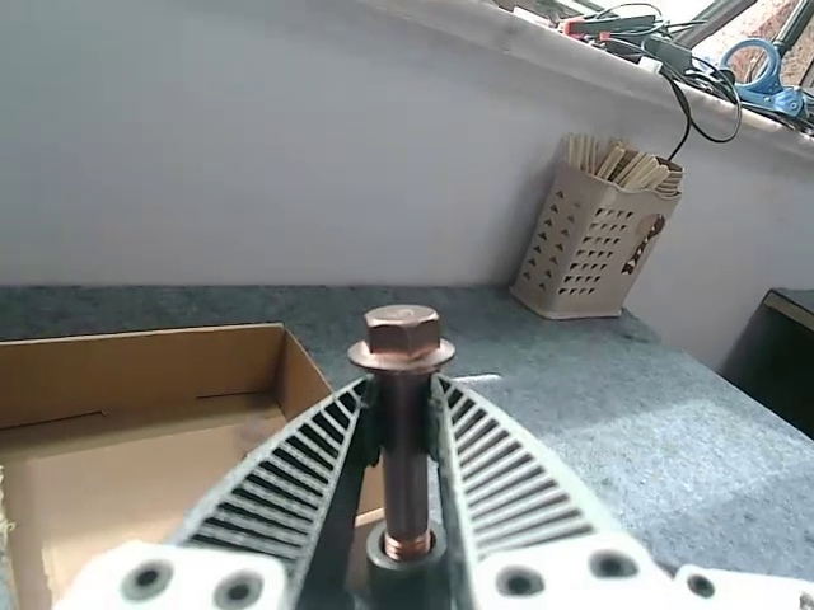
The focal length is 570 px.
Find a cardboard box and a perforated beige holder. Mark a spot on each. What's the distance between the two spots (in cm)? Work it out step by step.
Cardboard box: at (122, 426), depth: about 31.3 cm
Perforated beige holder: at (594, 238), depth: about 58.5 cm
Difference in the image plane: about 37.0 cm
Depth difference = 58.5 - 31.3 = 27.2 cm
Straight-line distance = sqrt(difference in the image plane^2 + depth difference^2) = sqrt(37.0^2 + 27.2^2) = 45.9 cm
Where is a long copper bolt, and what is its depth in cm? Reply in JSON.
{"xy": [405, 350], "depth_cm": 11.6}
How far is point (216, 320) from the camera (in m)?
0.431
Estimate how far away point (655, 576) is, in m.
0.073
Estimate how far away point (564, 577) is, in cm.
7.1
